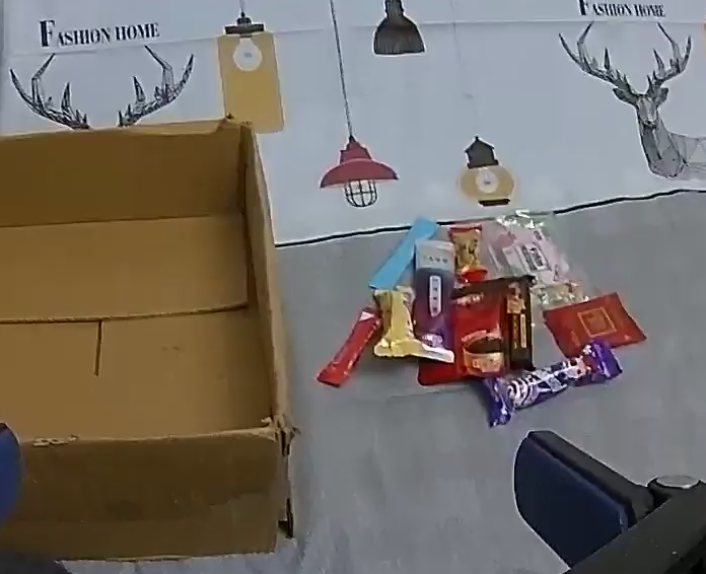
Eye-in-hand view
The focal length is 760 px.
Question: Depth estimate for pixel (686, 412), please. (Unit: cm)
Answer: around 57.5 cm

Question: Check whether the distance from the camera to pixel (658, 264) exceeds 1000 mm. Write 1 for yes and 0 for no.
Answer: 0

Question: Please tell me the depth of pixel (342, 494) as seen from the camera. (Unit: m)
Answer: around 0.531 m

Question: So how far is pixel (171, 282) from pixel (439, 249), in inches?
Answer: around 9.9 in

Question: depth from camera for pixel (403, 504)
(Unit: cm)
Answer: around 52.4 cm

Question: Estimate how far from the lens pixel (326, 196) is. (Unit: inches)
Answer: around 29.8 in

